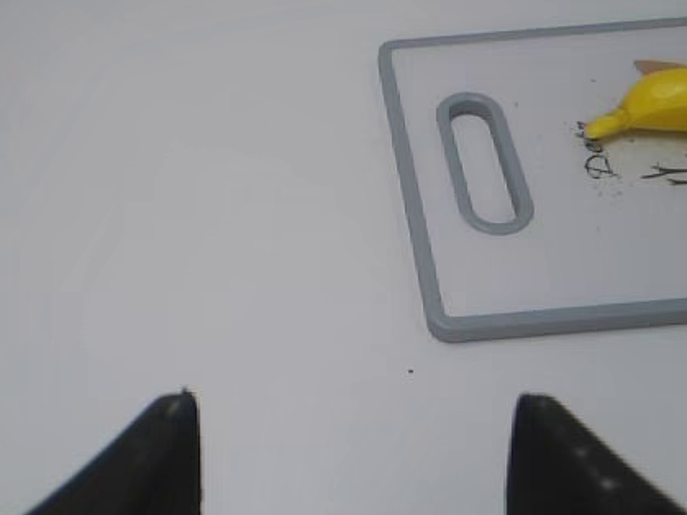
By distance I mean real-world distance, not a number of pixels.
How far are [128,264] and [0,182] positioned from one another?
10.3cm

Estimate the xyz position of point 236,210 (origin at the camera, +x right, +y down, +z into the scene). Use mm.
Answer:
(-59, -26, 446)

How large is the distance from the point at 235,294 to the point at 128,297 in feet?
0.178

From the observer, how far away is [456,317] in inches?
15.48

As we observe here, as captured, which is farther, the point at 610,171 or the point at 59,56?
the point at 59,56

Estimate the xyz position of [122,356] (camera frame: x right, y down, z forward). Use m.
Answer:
(-0.107, 0.048, 0.390)

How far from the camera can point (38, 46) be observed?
539mm

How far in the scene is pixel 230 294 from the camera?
1.351 ft

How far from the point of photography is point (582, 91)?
1.615 feet

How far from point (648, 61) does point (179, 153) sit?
297 mm

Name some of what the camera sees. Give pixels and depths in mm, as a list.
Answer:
- white table (107, 168): 468 mm

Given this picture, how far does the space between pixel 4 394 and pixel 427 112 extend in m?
0.279

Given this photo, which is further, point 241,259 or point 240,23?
point 240,23

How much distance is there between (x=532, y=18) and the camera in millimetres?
545

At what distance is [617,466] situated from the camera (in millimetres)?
97

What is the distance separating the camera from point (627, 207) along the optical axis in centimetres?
43.4

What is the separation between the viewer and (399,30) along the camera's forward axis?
0.543m

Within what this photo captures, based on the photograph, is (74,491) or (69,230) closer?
(74,491)
